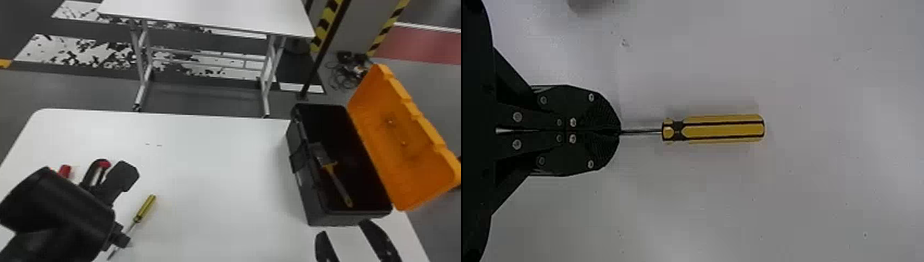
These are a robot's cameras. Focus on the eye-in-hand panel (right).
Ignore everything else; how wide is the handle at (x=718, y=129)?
0.019 m
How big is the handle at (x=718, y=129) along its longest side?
0.075 m
